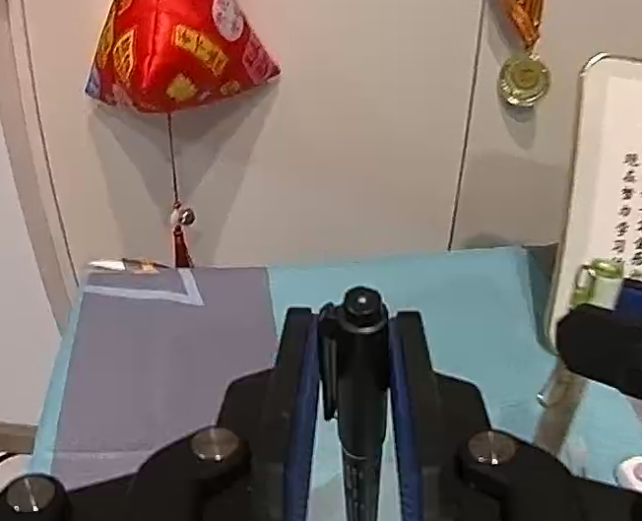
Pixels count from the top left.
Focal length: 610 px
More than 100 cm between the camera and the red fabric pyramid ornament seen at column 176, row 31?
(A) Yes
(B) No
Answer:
(B)
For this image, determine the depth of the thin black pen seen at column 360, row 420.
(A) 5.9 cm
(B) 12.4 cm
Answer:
(B)
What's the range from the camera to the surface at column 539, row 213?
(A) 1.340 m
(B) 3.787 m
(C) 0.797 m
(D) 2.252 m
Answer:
(C)
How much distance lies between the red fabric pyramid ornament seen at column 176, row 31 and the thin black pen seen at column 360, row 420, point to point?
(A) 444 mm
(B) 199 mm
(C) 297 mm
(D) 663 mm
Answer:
(A)
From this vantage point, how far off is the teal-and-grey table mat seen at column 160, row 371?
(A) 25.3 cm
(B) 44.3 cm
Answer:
(B)
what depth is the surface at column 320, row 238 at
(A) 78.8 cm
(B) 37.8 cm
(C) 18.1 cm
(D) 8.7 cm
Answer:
(A)
